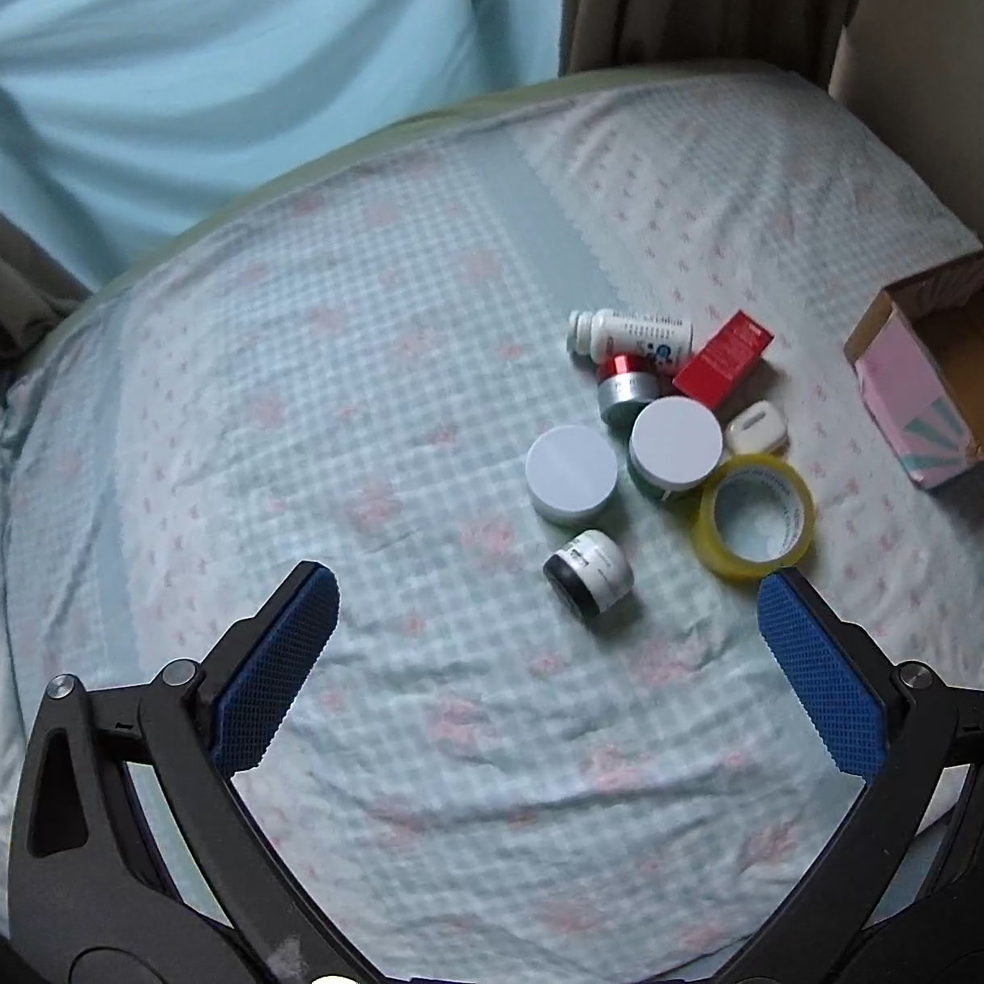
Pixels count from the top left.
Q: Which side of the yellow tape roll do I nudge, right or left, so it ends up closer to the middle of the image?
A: Right.
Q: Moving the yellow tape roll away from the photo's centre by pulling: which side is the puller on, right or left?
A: Right.
